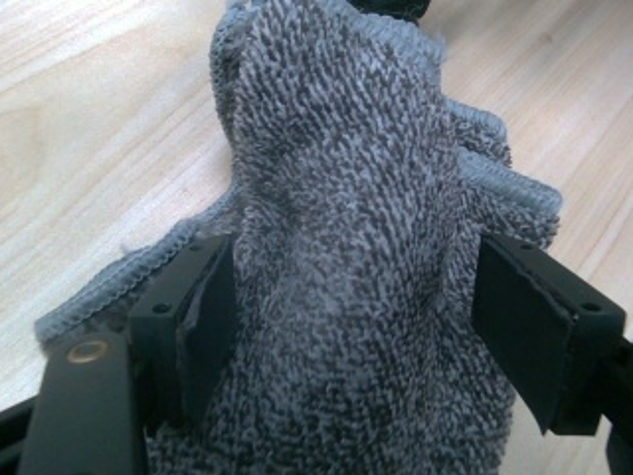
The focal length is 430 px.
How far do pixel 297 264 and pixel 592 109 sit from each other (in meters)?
0.161

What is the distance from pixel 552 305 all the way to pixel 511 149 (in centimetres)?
11.2

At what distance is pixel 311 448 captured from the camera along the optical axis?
76mm

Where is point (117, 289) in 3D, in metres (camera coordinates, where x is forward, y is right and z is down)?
(0.089, -0.041, 0.011)

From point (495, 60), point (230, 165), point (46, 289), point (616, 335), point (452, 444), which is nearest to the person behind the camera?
point (616, 335)

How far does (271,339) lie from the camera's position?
78 millimetres

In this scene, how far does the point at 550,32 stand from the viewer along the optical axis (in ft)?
0.606

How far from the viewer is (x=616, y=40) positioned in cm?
19.0

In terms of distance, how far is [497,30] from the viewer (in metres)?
0.180

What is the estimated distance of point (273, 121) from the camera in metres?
0.078

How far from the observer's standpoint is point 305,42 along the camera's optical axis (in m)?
0.076

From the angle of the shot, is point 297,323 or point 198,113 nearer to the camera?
point 297,323

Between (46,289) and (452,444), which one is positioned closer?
(452,444)

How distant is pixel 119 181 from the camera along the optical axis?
0.135 meters

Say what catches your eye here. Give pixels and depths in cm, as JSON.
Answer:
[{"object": "towel", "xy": [341, 246], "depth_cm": 7.5}]

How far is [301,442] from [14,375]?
0.087m

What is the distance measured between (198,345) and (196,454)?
0.030 meters

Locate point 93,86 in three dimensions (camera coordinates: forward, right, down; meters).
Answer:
(0.144, -0.076, -0.051)
